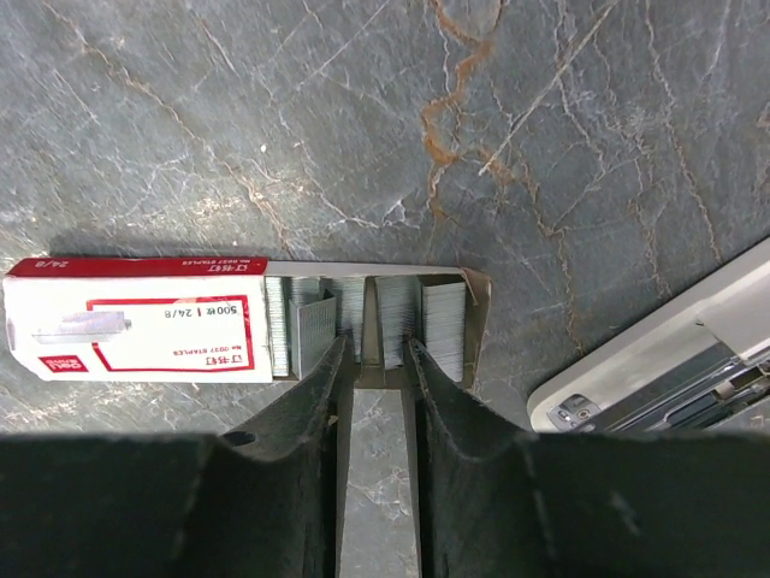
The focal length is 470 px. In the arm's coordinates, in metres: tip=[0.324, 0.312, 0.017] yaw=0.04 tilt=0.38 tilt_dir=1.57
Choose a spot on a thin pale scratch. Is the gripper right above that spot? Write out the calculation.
Thin pale scratch: at (533, 107)
Going straight down, the gripper lands at: (375, 344)
Offset right in the image ≈ 0.040 m
Offset up in the image ≈ 0.070 m
Image right, in the arm's axes = (cos(yaw), sin(yaw)) = (cos(0.04), sin(0.04)) = (0.999, 0.040)
Image up, in the arm's axes = (-sin(yaw), cos(yaw)) = (-0.040, 0.999)
Move = offset right × image right + offset up × image up = 0.040 × (0.999, 0.040) + 0.070 × (-0.040, 0.999) = (0.037, 0.072) m
New position = tip + move = (0.324, 0.312) + (0.037, 0.072) = (0.361, 0.384) m
Distance to move = √(0.037² + 0.072²) = 0.081 m
Lined up (within 0.02 m)? 0.081 ≥ 0.02, so no
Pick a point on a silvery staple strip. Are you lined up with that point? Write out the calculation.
Silvery staple strip: at (311, 322)
Going straight down, the gripper lands at: (375, 344)
Offset right in the image ≈ -0.020 m
Offset up in the image ≈ 0.013 m
Image right, in the arm's axes = (cos(yaw), sin(yaw)) = (cos(0.04), sin(0.04)) = (0.999, 0.040)
Image up, in the arm's axes = (-sin(yaw), cos(yaw)) = (-0.040, 0.999)
Move = offset right × image right + offset up × image up = -0.020 × (0.999, 0.040) + 0.013 × (-0.040, 0.999) = (-0.021, 0.012) m
New position = tip + move = (0.324, 0.312) + (-0.021, 0.012) = (0.303, 0.324) m
Distance to move = √((-0.021)² + 0.012²) = 0.024 m
Lined up (within 0.02 m)? 0.024 ≥ 0.02, so no
